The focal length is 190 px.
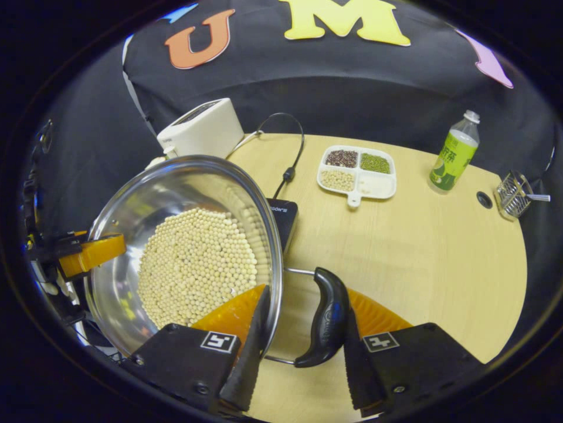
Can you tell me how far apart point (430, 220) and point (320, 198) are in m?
0.217

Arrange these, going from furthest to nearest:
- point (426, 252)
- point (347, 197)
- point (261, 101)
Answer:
point (261, 101) > point (347, 197) > point (426, 252)

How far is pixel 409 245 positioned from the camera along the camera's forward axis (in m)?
0.250

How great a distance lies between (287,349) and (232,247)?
0.179 m

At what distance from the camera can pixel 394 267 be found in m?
0.236

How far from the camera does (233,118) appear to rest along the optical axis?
0.468m

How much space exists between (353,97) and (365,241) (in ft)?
1.539

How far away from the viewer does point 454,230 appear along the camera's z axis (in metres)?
0.239

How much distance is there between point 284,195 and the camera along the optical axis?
366 mm

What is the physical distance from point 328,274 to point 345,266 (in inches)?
6.11

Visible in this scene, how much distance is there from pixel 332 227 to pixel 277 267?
206 millimetres

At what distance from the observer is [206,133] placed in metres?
0.381

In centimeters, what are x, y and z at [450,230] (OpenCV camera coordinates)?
(30.7, 3.6, 24.2)

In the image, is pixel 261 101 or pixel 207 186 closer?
pixel 207 186

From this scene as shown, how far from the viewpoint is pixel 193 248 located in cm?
20.1

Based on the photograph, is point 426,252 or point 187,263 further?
point 426,252

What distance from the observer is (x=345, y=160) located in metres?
0.378

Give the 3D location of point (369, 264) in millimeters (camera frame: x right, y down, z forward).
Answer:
(129, 90, 249)

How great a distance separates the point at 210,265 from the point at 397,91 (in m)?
0.626

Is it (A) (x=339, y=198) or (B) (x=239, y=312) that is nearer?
(B) (x=239, y=312)

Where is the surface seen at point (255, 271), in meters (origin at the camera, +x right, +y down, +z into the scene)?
(-0.026, 0.066, 0.175)

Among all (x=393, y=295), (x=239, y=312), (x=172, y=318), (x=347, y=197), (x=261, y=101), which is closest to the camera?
(x=239, y=312)

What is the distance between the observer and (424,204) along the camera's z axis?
0.288 metres
